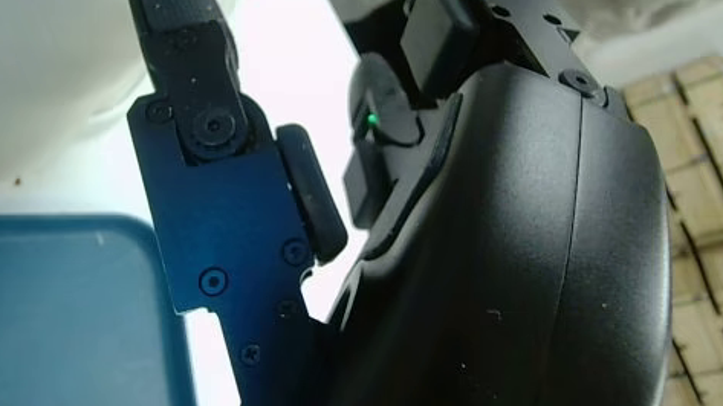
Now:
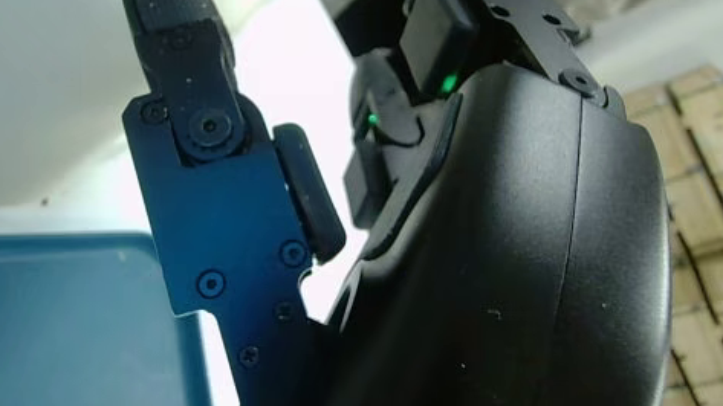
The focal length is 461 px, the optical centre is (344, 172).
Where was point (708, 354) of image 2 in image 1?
[709, 344]
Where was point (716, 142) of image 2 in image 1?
[721, 132]
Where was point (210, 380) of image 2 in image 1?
[193, 370]
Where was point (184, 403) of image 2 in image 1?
[166, 392]
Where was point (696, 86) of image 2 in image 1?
[702, 75]
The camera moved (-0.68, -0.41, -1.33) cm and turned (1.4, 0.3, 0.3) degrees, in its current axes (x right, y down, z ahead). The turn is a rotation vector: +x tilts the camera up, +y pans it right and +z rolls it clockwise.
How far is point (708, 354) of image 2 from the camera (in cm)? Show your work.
Same point in image 1: (709, 344)
Lens distortion: small
Without the rotation = (709, 344) rotated by (-1.4, -0.3, -0.3) degrees = (709, 354)
Parallax in x = 709 − 708 = 1 px, too small to triangulate
Estimated depth ≈ 287.9 cm
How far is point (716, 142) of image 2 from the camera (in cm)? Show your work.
Same point in image 1: (721, 132)
Lens distortion: small
Without the rotation = (721, 132) rotated by (-1.4, -0.3, -0.3) degrees = (716, 142)
Parallax in x = 716 − 716 = 0 px, too small to triangulate
Estimated depth ≈ 281.2 cm
